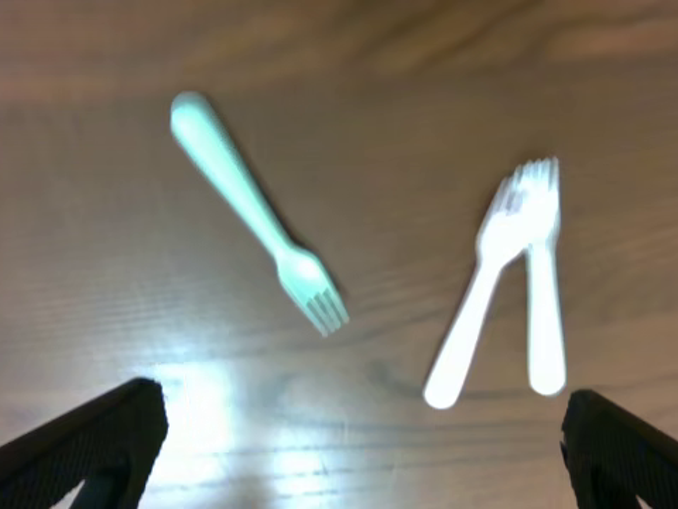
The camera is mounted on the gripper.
(1) Tell me the distance from the viewpoint to the spot at pixel (100, 294). Report lengths in centimeters. A rough figure will do.
Solution: 28 cm
(2) Compute the depth of the spot at pixel (305, 308) in camera coordinates. Report lengths in centimeters. A rough figure will do.
Solution: 29 cm
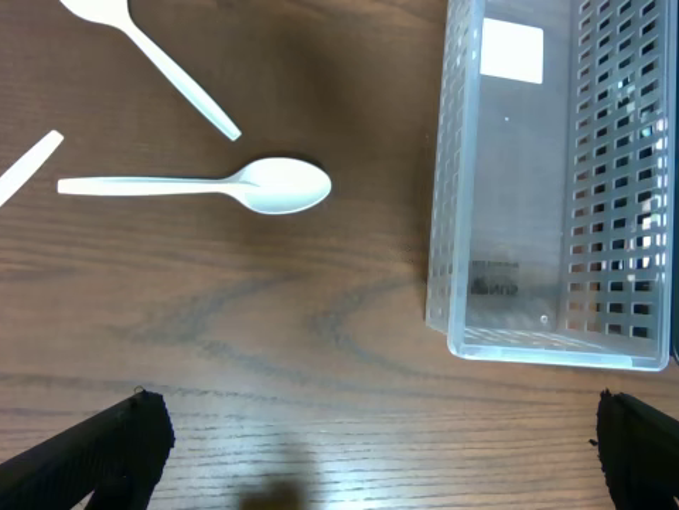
(3) Tell me the distance from the viewpoint to the spot at pixel (108, 366). Report lengths in centimeters. A rough figure will do.
Solution: 29 cm
(4) Compute the depth of the spot at pixel (272, 343) in camera coordinates. Report lengths in centimeters. A rough figure will do.
Solution: 30 cm
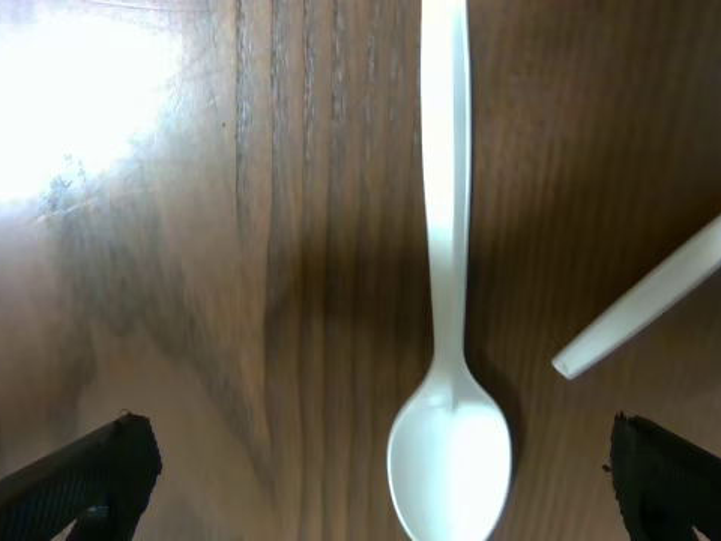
(5) Tell me the distance from the viewpoint to the spot at pixel (153, 520). Report lengths in centimeters. A rough figure will do.
Solution: 16 cm
(6) Compute the depth of the spot at pixel (149, 433) in camera coordinates. Report lengths in centimeters. A rough figure will do.
Solution: 10 cm
